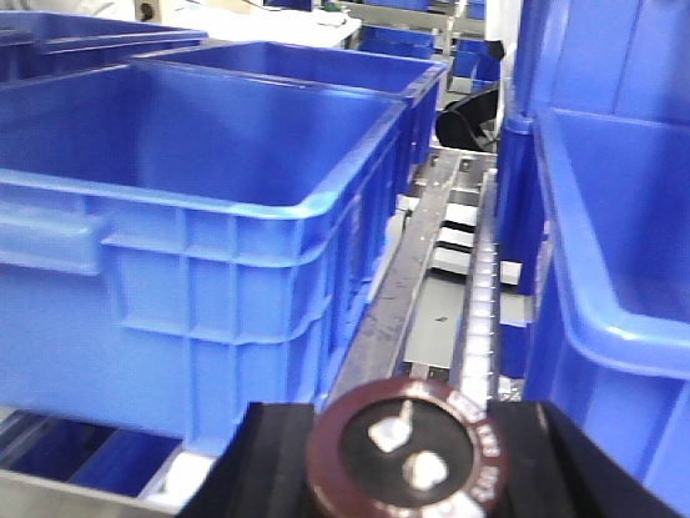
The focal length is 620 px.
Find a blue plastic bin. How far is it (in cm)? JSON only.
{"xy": [192, 224], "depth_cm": 30.7}
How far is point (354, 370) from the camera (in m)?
0.446
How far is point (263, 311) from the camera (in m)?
0.330
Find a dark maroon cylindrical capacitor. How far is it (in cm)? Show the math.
Position in the image: (406, 458)
Opposite edges: (311, 489), (500, 489)
Size in the image = 500 - 311 = 189 px
Physical size: about 2.5 cm
Distance = focal length * physical size / size in the image = 620 * 2.5 / 189 = 8.2 cm
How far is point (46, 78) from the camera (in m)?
0.545
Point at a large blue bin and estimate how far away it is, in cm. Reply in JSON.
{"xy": [59, 53], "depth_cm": 71.9}
